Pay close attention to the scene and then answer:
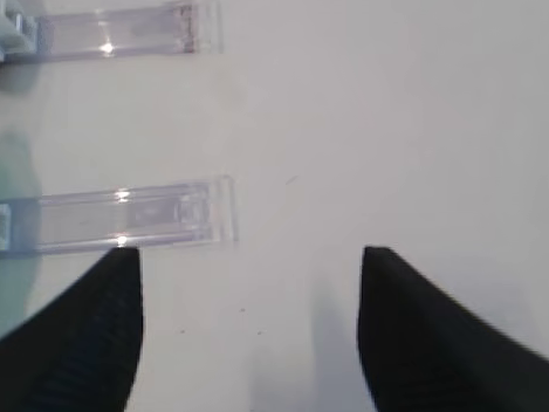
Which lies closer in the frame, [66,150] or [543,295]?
[543,295]

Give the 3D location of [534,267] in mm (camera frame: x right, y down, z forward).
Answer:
(139, 32, 318)

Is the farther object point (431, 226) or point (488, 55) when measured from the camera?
point (488, 55)

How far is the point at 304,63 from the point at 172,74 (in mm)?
84

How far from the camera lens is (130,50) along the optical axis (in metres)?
0.359

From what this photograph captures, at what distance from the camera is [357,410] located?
298mm

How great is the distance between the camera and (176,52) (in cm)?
35.8

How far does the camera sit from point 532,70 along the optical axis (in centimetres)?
35.2

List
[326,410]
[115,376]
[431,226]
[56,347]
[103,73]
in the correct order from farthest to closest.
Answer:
[103,73] → [431,226] → [326,410] → [115,376] → [56,347]

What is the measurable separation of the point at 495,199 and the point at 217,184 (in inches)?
6.21

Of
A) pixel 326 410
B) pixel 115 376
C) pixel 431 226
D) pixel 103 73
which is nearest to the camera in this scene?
pixel 115 376

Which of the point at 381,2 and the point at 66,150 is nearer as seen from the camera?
the point at 66,150

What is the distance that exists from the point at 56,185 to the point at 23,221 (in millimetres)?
27

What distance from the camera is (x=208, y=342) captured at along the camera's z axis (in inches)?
12.15

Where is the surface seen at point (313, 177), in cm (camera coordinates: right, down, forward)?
(2.2, -1.7, 33.3)

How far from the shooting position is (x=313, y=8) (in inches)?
14.43

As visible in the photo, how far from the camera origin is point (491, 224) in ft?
1.064

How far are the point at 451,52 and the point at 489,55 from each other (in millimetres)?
23

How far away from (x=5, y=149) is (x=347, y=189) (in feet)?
0.677

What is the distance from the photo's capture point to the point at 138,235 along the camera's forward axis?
0.324 metres

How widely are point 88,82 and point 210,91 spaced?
0.078 meters

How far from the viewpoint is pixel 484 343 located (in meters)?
0.084

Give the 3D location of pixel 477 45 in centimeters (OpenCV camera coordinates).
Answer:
(12.6, -10.0, 35.7)
